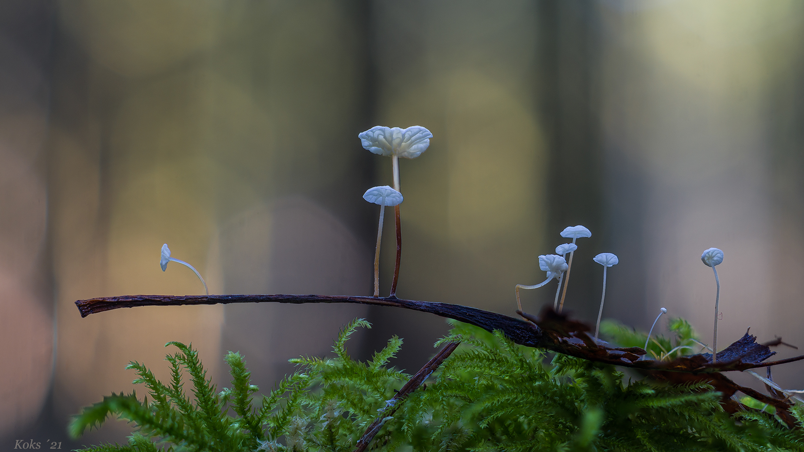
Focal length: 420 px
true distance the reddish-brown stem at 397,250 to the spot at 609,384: 3 centimeters
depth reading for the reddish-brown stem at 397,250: 5 centimeters
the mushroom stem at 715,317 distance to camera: 5 centimeters
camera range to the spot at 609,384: 5 centimeters
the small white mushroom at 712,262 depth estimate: 5 centimeters
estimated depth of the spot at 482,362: 6 centimeters
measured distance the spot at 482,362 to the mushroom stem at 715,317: 3 centimeters
